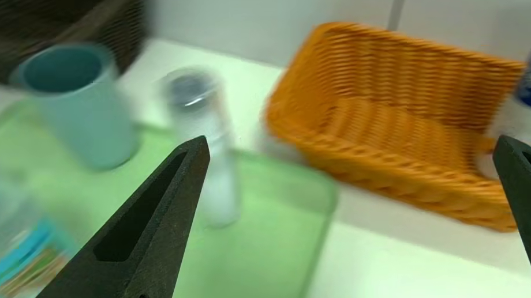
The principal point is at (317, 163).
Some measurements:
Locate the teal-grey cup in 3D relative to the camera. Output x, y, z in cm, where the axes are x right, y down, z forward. [-23.0, -8.1, 34.0]
